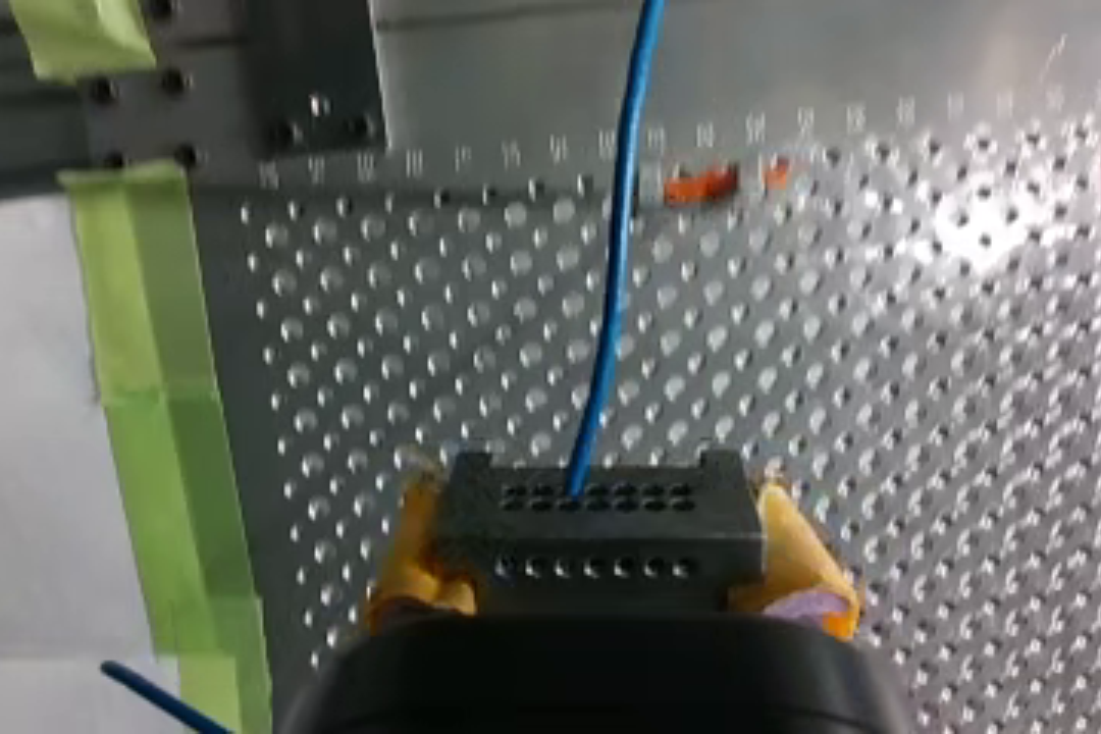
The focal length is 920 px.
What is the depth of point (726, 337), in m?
0.391
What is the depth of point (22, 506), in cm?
40.7
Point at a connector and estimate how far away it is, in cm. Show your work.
Location: (597, 512)
Opposite edges: (435, 532), (759, 532)
Span in pixels = 759 - 435 = 324 px
True span ≈ 4.1 cm
Distance from the camera = focal length * true span / span in pixels = 920 * 4.1 / 324 = 11.6 cm
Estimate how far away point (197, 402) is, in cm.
39.6
